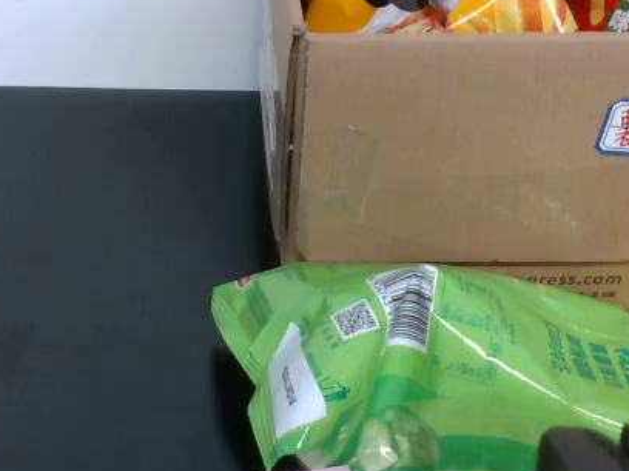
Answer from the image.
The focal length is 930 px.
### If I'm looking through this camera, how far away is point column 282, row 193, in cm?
Depth: 41.6 centimetres.

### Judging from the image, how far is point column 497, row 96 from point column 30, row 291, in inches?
It comes to 9.6 inches.

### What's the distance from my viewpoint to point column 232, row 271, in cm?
The camera is 48.2 centimetres from point column 232, row 271.

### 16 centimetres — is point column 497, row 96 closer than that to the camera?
no

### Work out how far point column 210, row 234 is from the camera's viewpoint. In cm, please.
About 50.5 centimetres from the camera.

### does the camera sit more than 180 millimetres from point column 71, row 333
yes

